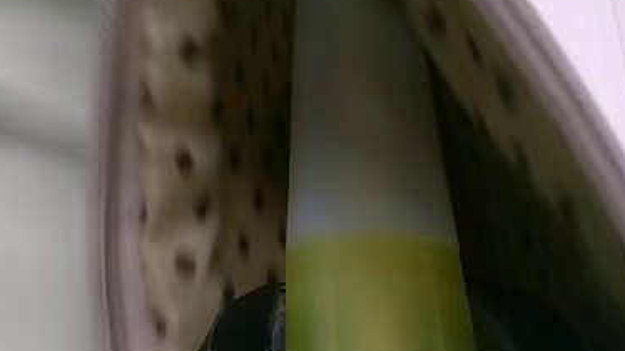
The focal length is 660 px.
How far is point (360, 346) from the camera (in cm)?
8.1
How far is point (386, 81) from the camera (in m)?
0.097
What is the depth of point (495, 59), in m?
0.072
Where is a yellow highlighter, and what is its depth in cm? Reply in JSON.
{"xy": [376, 284], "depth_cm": 8.5}
